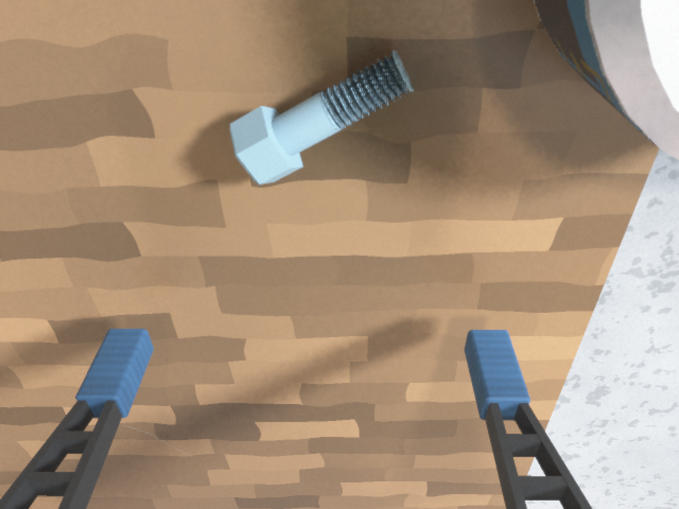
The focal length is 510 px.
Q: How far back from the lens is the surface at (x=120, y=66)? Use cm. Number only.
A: 9
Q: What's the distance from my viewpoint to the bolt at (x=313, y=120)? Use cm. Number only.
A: 9
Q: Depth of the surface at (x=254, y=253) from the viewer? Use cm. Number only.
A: 12
